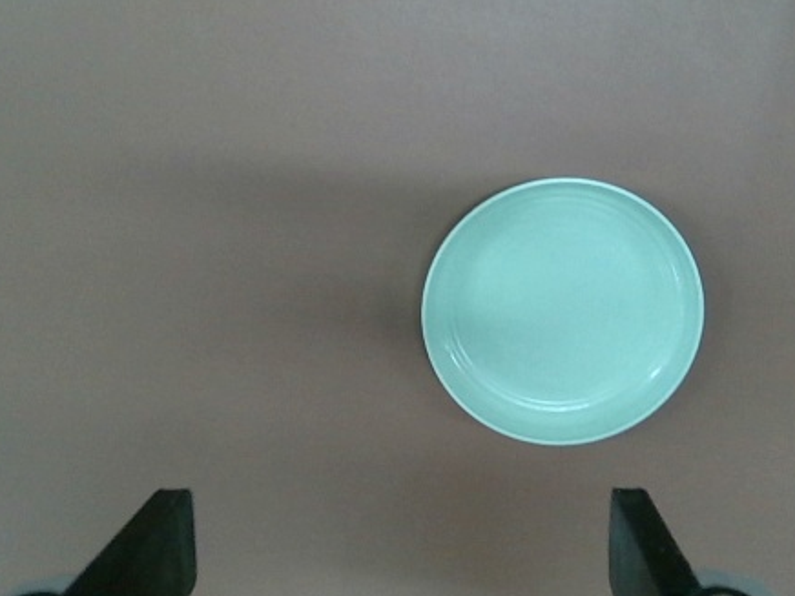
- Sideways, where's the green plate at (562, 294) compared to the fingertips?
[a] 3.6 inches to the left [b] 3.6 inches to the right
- [b]
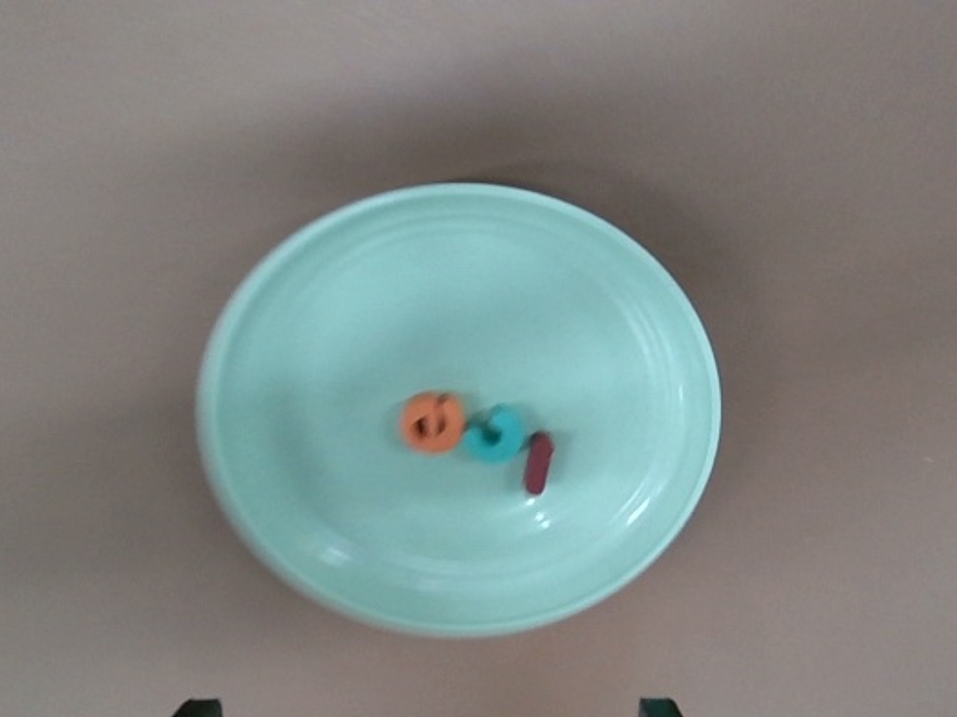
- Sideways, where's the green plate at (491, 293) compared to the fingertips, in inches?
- 0.6 inches to the right
